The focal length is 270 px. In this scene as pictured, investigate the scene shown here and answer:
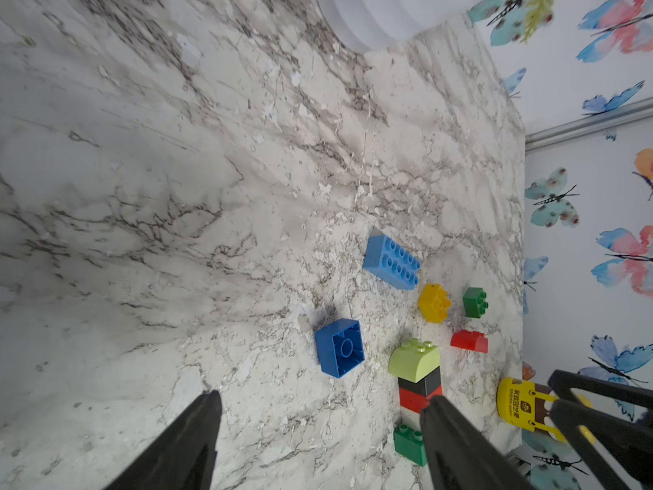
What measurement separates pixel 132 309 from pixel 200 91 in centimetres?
12.8

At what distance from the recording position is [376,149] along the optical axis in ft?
0.971

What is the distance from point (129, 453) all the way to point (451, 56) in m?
0.578

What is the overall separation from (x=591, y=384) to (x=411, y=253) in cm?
18.1

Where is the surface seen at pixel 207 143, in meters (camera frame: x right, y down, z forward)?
(-0.075, -0.060, 0.173)

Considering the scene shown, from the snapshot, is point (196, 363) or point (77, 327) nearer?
point (77, 327)

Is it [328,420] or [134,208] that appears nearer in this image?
[134,208]

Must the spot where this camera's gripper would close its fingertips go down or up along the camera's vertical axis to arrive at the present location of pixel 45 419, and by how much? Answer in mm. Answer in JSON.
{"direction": "down", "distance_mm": 20}

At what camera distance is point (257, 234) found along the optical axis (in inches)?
7.61

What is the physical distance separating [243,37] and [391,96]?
0.186 metres

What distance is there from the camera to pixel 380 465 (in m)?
0.270

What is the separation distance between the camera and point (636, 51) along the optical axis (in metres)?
0.536

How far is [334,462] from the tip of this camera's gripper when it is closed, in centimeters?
18.2

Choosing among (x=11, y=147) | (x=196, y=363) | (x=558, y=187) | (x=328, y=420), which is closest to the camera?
(x=11, y=147)

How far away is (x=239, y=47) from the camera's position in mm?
192

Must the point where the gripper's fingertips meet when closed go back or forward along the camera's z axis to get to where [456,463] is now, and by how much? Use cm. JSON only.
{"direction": "back", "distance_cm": 2.4}

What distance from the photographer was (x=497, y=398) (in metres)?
0.496

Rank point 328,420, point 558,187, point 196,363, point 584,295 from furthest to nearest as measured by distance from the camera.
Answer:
point 558,187 → point 584,295 → point 328,420 → point 196,363

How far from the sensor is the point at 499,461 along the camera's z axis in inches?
2.45

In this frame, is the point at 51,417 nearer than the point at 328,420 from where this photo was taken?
Yes

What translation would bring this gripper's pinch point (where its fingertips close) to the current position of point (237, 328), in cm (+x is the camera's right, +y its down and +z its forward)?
(-5.6, 0.0, 8.5)

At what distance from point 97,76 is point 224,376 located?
170 millimetres

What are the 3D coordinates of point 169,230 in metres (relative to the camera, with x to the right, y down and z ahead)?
(-0.090, -0.008, 0.155)

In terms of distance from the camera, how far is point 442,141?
1.339 feet

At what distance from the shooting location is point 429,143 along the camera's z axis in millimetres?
382

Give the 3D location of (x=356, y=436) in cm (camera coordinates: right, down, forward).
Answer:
(2.7, 16.4, 24.9)

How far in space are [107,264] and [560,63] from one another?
0.816m
